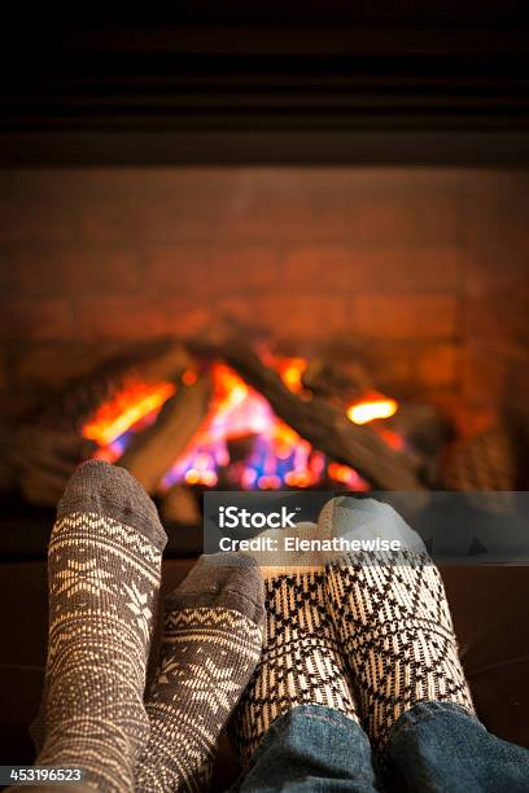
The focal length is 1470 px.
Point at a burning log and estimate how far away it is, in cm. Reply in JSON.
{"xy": [314, 416], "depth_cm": 223.1}
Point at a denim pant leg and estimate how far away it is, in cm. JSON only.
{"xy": [311, 756], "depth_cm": 136.0}
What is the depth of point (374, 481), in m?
2.237
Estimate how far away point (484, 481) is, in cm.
226.1
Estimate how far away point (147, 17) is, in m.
2.063
